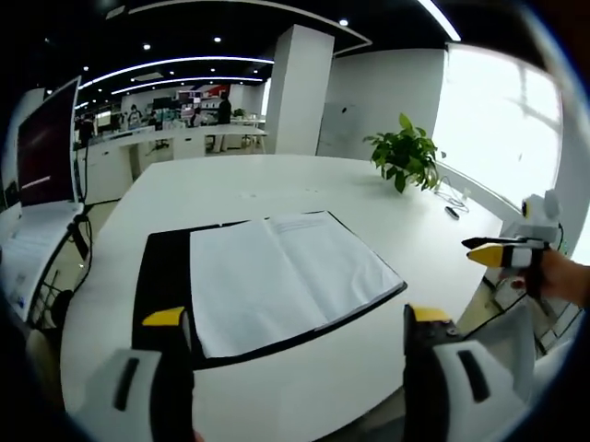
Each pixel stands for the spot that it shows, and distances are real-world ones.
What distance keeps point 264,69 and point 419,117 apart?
18.248 feet

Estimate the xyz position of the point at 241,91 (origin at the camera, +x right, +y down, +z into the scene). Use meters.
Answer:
(-2.035, -4.713, 5.707)

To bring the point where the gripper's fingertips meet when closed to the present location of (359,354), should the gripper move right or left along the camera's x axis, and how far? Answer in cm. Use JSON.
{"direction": "right", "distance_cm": 8.3}

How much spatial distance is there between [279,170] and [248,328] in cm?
73.3

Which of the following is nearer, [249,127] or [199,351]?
[199,351]

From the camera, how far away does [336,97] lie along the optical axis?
10.523ft

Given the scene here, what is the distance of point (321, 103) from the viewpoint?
2662mm

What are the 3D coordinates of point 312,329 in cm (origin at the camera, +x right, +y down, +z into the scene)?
(2.2, 15.1, 23.9)

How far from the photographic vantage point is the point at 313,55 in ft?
6.983

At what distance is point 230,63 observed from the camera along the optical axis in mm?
4330

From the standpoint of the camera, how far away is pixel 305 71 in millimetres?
2245

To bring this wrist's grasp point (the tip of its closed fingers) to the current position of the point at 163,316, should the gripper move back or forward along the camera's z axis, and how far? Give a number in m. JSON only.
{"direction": "back", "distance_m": 0.035}

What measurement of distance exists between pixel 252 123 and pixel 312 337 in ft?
17.772

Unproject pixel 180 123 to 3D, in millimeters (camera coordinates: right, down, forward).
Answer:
(-1950, -1625, 2513)

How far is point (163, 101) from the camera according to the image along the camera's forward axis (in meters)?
3.667

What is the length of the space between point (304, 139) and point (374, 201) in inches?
99.66

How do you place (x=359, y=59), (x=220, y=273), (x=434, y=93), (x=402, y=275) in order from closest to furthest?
(x=220, y=273) → (x=402, y=275) → (x=434, y=93) → (x=359, y=59)

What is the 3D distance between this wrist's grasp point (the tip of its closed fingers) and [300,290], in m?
0.189

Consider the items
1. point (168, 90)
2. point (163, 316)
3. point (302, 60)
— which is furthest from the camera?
point (168, 90)

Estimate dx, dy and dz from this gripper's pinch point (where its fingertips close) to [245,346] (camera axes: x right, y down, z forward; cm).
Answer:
(-7.0, 10.4, 9.0)

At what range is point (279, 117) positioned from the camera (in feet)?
8.286

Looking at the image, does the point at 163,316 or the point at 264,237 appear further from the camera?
the point at 264,237

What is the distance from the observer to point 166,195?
0.530 metres

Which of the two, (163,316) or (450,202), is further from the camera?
(450,202)

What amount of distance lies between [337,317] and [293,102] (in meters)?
2.919

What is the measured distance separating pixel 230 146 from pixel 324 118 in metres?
2.520

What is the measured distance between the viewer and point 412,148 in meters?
0.722
